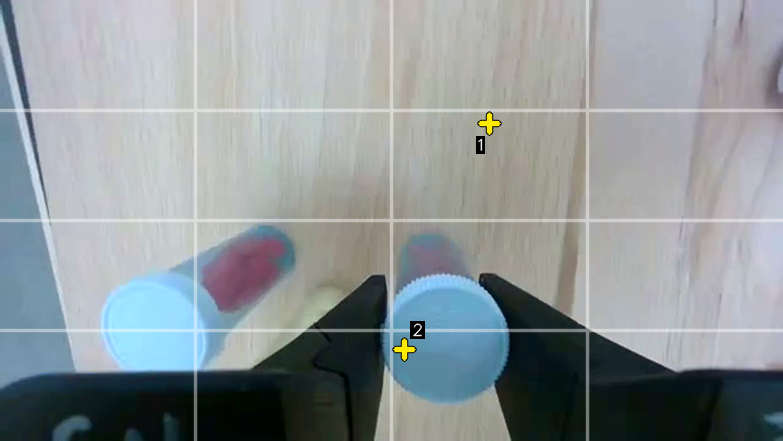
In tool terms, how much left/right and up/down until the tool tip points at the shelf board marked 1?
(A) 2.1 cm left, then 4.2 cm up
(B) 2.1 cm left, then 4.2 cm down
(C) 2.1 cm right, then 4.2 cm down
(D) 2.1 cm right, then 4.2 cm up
D
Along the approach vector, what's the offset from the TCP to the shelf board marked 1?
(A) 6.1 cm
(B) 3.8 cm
B
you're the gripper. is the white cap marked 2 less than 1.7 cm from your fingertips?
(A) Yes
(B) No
B
